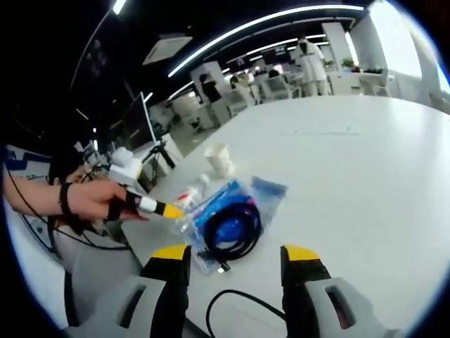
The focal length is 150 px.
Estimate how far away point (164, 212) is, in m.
0.266
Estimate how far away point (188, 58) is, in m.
3.195
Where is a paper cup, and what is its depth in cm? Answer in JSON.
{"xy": [221, 158], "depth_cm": 38.8}
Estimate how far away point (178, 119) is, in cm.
434.6
